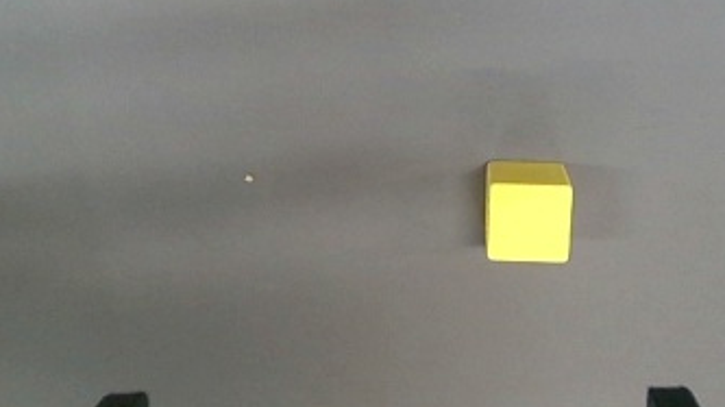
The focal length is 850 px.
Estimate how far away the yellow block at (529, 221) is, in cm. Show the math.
Real size: about 6.1 cm
Edge pixels: (529, 162), (529, 260)
Apparent size = 260 - 162 = 98 px
Distance = focal length * real size / apparent size = 850 * 6.1 / 98 = 52.9 cm
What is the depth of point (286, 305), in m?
0.574
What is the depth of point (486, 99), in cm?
54.1
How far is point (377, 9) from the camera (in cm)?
52.9
